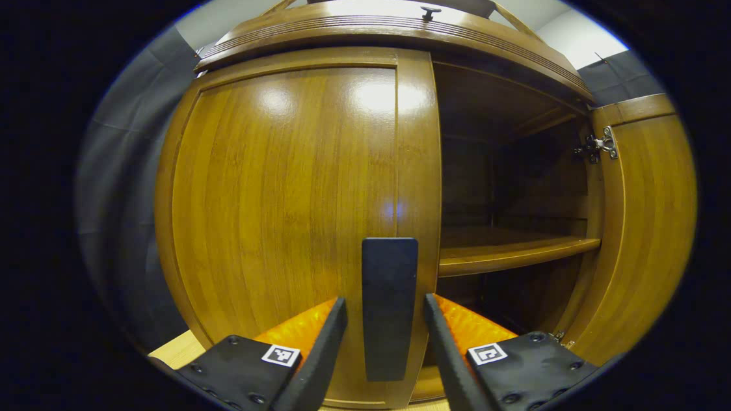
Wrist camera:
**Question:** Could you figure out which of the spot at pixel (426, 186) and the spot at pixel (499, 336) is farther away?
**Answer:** That's the spot at pixel (426, 186).

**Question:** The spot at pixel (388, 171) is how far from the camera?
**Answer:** Approximately 5.6 inches.

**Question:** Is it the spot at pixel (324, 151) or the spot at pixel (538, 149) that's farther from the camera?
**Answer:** The spot at pixel (538, 149), it's more distant.

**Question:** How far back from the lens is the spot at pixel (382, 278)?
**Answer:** Around 4.3 inches.

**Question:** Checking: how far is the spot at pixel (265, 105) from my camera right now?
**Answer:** Roughly 5.5 inches from the viewpoint.

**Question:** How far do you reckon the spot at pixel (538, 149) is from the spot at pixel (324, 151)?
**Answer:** Somewhere around 15.6 inches.

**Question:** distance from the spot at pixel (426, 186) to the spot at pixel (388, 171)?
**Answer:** 1.2 inches

